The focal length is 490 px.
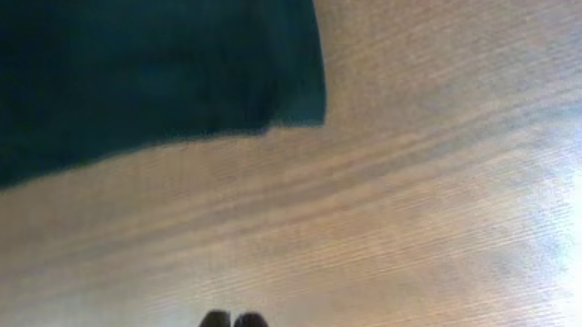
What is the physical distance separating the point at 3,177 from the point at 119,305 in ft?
0.351

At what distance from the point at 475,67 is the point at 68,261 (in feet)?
0.828

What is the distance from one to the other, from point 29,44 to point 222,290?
0.574 ft

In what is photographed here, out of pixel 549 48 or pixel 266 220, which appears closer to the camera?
pixel 549 48

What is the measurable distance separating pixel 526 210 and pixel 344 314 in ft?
0.342

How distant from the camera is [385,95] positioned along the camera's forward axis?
0.234 m

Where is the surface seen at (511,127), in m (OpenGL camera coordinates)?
(0.097, 0.016, -0.229)

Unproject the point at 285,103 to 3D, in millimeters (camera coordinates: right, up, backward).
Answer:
(-3, 30, -242)

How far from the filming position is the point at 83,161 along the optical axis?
0.886ft

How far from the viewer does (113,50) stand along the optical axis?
246 mm

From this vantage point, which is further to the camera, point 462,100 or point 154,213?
point 154,213

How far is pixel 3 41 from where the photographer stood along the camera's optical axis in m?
0.254

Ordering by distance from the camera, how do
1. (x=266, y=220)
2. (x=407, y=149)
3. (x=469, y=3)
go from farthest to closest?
(x=266, y=220) → (x=407, y=149) → (x=469, y=3)

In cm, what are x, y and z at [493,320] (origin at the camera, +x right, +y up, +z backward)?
(10.0, -7.8, -25.7)

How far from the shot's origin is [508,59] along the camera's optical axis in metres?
0.221

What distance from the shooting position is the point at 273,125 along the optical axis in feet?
0.809

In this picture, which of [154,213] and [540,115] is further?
[154,213]

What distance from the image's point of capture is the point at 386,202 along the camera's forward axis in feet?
0.816

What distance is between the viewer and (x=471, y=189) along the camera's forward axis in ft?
0.787

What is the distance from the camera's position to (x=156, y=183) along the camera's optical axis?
26.7 cm

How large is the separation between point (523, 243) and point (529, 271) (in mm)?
15

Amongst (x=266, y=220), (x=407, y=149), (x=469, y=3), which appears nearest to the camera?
(x=469, y=3)

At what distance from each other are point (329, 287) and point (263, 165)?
0.075 meters
